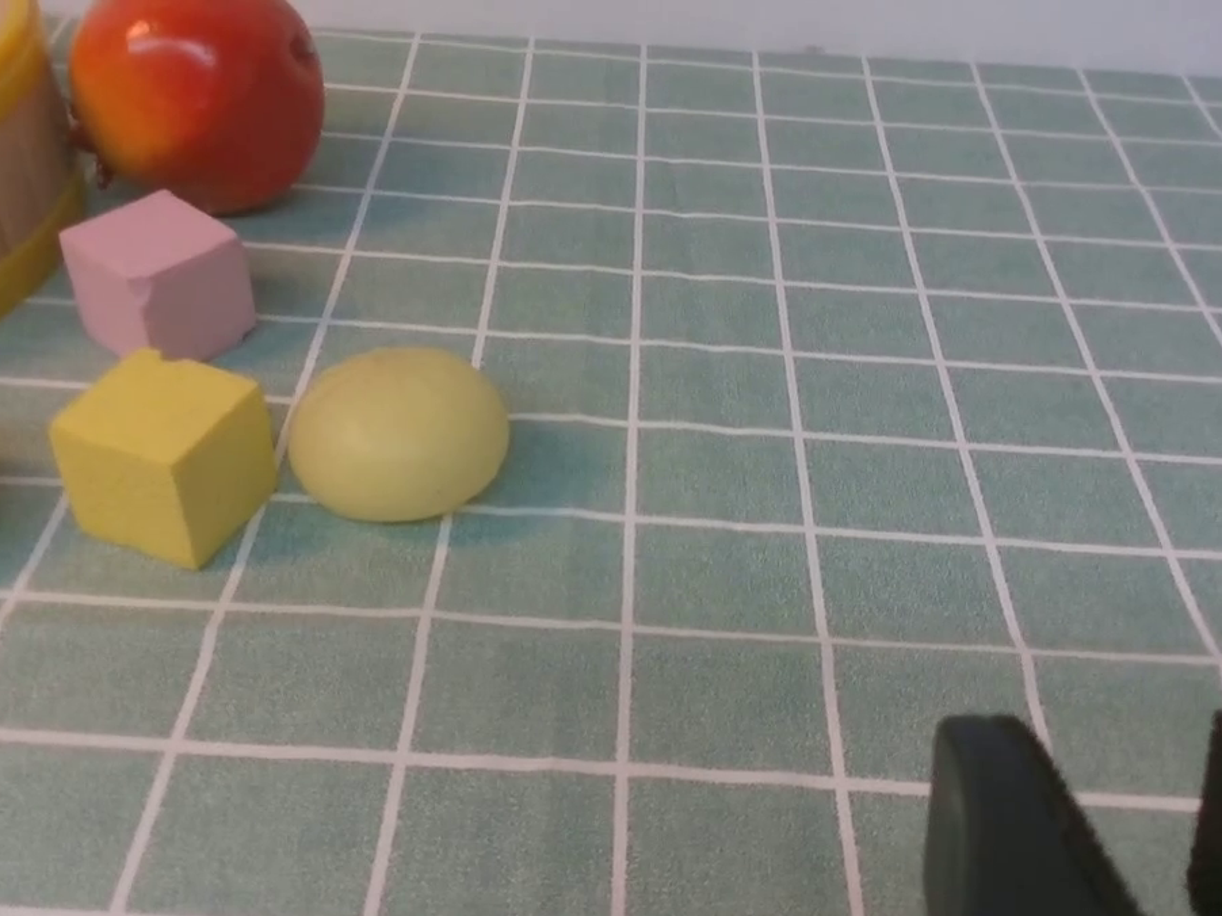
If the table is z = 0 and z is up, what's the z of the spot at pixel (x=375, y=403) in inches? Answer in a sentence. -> Its height is 1.4 in.
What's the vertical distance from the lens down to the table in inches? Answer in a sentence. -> The camera is at 8.8 in.
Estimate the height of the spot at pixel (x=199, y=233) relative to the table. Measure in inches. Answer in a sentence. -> Its height is 1.5 in.
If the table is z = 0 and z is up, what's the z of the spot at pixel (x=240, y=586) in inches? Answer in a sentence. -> It's 0.0 in up.
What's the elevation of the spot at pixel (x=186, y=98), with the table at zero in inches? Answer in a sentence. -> Its height is 2.1 in.
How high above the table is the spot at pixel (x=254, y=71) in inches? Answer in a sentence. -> It's 2.4 in up.
